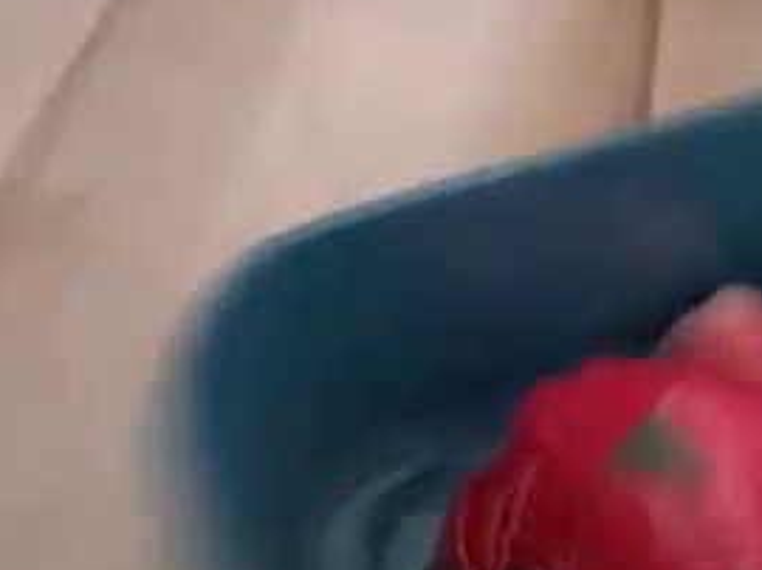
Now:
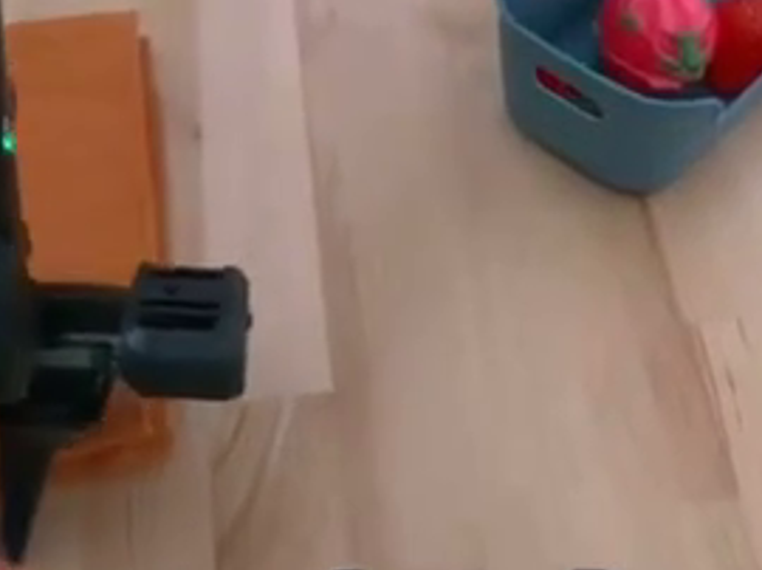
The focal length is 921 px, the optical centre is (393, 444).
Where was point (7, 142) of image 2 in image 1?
moved
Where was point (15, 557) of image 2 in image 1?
out of view
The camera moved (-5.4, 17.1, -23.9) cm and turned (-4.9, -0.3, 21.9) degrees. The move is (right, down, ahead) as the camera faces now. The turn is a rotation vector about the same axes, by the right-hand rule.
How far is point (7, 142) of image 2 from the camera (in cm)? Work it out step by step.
In image 1: it moved, so can't triangulate
Depth by eye ≈ 23.1 cm
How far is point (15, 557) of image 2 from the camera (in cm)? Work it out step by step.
In image 1: out of view, so can't triangulate
Depth by eye ≈ 30.2 cm
